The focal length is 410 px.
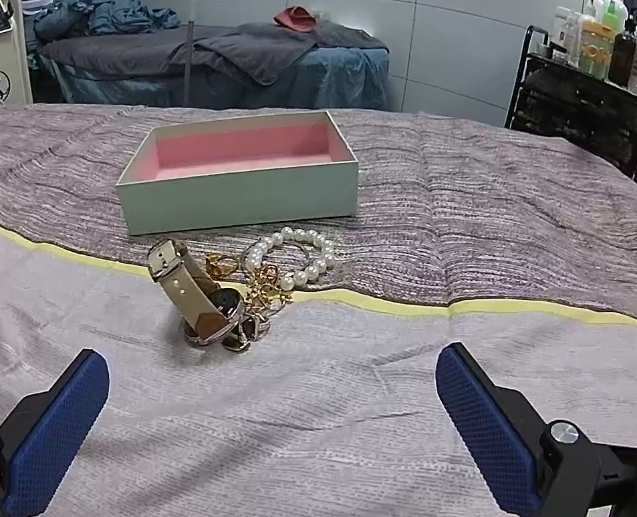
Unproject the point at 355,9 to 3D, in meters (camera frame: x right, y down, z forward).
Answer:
(0.167, -0.949, 1.367)

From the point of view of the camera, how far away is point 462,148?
466 millimetres

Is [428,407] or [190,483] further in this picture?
[428,407]

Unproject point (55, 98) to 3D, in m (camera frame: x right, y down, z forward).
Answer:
(-1.187, -0.724, 1.486)

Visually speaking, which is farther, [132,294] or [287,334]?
[132,294]

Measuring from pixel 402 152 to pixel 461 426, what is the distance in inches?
15.07

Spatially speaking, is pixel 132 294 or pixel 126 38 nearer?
pixel 132 294

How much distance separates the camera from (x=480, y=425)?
86 millimetres

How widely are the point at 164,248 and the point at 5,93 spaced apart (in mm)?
1582

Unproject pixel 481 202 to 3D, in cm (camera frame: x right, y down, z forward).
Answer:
(15.3, -5.0, 36.1)

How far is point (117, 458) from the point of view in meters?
0.154

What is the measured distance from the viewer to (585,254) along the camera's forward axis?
332mm

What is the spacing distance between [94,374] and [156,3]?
2.492 m

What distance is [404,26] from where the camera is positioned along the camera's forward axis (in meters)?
1.305

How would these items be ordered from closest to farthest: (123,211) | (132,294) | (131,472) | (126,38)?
(131,472)
(132,294)
(123,211)
(126,38)

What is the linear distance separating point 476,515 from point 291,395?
10.5cm

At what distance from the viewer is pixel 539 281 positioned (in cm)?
26.5

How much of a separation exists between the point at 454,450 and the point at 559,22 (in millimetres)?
1053

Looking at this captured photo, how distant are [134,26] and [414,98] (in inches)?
50.13

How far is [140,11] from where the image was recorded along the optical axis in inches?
60.63

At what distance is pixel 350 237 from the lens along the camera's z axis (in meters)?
0.322

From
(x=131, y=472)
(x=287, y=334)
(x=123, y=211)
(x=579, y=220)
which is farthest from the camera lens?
(x=579, y=220)

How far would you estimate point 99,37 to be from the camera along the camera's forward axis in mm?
1481
